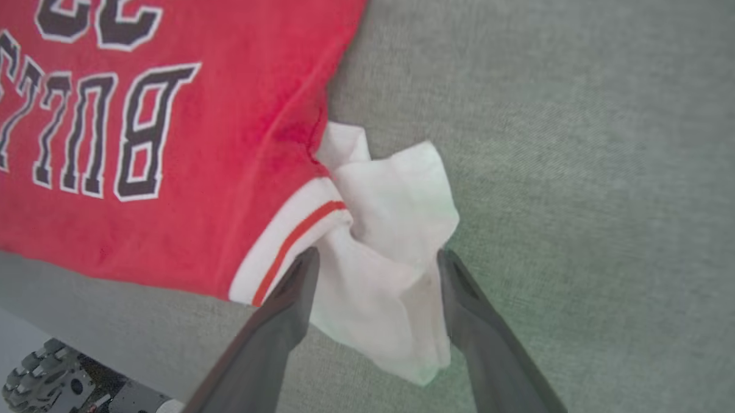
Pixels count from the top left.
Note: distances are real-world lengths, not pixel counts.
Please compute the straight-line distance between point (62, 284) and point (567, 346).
25.7 centimeters.
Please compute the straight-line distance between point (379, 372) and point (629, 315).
10.1 centimeters.
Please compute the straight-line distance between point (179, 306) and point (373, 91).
13.8 centimeters.
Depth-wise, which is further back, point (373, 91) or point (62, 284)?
Point (62, 284).
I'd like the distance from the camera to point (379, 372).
12.8 centimeters.
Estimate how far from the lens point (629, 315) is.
11.2 centimeters.
